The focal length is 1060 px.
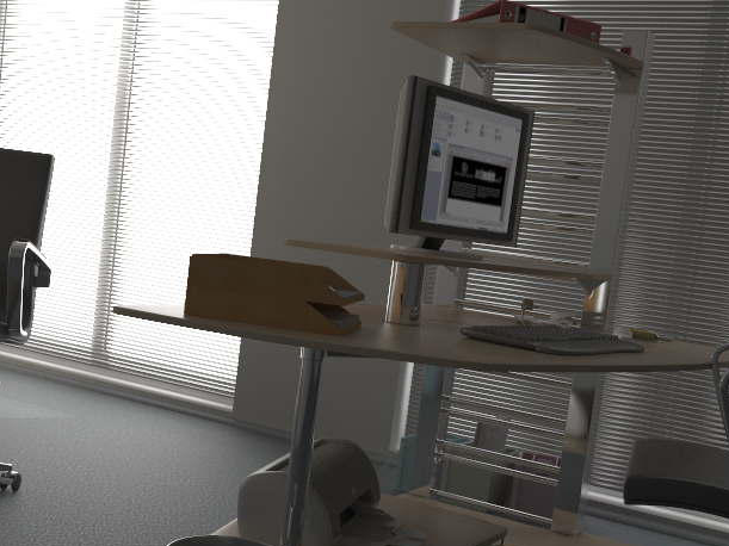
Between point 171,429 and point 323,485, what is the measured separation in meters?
2.41

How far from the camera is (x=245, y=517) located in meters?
2.07

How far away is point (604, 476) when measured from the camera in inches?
153

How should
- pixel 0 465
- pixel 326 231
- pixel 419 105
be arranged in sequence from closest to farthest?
pixel 419 105, pixel 0 465, pixel 326 231

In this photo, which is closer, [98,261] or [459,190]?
[459,190]

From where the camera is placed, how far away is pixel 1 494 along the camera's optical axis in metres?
3.18

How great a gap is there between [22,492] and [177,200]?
213 cm

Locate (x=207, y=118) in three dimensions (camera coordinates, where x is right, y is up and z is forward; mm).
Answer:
(-737, 721, 5000)

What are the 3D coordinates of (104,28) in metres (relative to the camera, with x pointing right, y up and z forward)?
(-1.29, 1.22, 5.33)

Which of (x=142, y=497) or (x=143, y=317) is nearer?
(x=143, y=317)

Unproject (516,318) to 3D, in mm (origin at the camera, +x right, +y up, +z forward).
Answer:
(418, -127, 2916)

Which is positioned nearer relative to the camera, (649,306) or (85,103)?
(649,306)

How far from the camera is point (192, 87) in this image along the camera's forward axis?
505 cm

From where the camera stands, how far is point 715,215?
3728 mm

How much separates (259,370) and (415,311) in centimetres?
231

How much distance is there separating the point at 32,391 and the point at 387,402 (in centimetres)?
172

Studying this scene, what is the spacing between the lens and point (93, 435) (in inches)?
162

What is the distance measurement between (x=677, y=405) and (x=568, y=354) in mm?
1806

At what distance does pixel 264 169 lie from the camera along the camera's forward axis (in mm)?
4606

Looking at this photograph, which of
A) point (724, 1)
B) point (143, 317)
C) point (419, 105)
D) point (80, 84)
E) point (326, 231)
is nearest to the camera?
point (143, 317)

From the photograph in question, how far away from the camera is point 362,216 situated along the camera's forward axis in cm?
435

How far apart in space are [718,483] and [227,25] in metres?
3.60

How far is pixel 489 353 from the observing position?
199 cm
